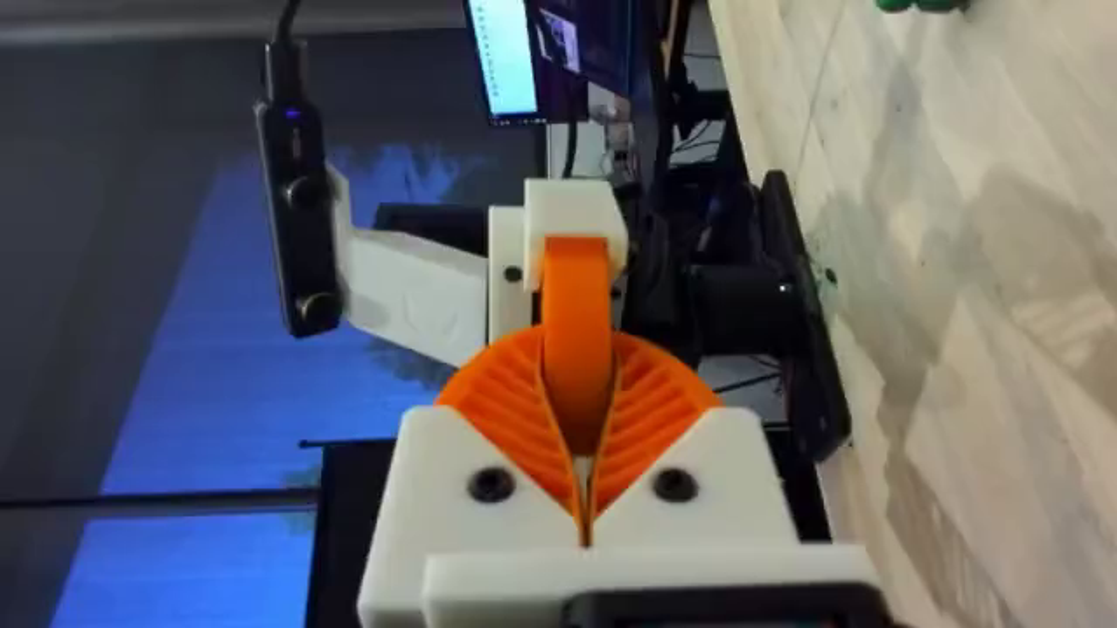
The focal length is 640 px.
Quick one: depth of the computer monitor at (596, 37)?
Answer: Depth: 107.3 centimetres.
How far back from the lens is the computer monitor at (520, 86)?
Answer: Approximately 209.0 centimetres.
